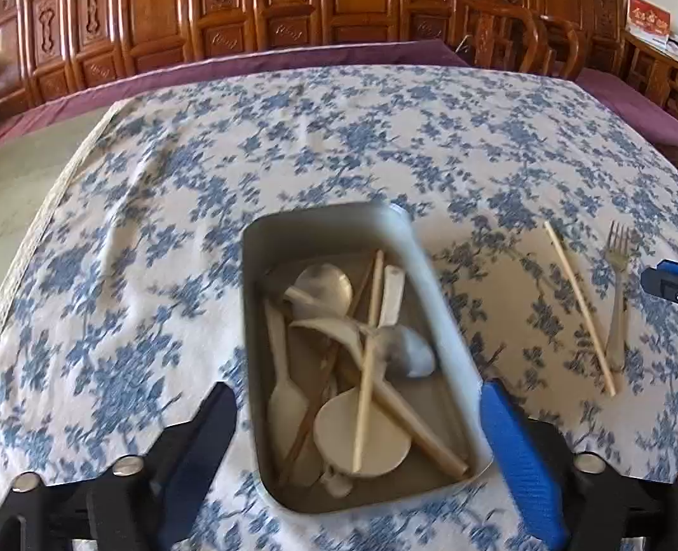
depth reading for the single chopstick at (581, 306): 28.3 cm
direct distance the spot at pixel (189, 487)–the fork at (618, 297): 35.8 cm
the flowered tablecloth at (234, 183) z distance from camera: 40.5 cm
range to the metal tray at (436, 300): 24.1 cm
